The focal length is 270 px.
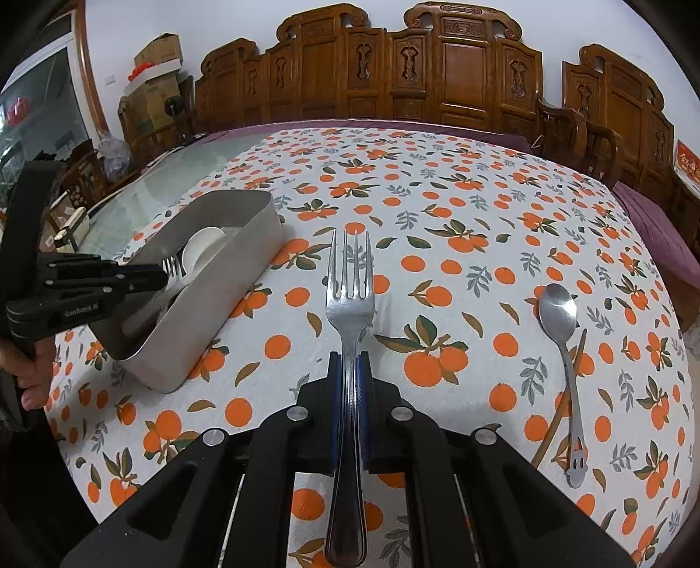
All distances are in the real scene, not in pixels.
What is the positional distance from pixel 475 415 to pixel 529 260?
0.17 m

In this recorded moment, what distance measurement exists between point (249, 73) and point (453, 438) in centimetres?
183.6

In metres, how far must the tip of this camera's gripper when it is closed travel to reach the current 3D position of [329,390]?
0.04

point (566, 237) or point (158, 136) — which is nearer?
point (566, 237)

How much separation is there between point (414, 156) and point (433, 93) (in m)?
0.83

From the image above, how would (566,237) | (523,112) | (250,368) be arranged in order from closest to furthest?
(250,368), (566,237), (523,112)

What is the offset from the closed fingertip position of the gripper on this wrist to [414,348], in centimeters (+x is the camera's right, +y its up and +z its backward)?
(4.5, -0.1, -5.3)

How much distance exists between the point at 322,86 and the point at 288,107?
0.24 metres

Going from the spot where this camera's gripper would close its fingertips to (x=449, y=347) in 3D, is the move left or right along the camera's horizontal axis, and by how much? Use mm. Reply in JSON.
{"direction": "right", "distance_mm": 71}

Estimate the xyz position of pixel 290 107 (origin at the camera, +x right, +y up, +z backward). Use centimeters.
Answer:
(-31.4, 101.7, -117.6)

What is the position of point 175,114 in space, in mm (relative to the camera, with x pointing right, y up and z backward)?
(-1133, 1188, -1193)

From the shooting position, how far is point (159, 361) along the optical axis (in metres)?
0.15

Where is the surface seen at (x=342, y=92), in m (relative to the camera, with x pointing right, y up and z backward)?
(-0.027, 0.985, -1.038)

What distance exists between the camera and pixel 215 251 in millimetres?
250

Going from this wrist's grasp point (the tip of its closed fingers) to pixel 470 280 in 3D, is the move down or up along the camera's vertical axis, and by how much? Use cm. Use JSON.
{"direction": "up", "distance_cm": 4.9}

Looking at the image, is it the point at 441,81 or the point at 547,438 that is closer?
the point at 547,438

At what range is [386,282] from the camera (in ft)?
0.74

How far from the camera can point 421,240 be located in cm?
25.5

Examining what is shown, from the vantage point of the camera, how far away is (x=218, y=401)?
167mm

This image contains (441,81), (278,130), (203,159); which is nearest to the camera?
(203,159)

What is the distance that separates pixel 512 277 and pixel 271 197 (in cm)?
23.6

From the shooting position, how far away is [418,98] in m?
0.92

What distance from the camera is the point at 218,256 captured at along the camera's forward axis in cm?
19.0

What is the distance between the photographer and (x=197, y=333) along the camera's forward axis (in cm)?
18.5

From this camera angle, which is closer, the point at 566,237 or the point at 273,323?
the point at 273,323

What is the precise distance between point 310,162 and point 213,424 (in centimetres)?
42.4

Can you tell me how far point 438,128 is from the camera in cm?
87.7
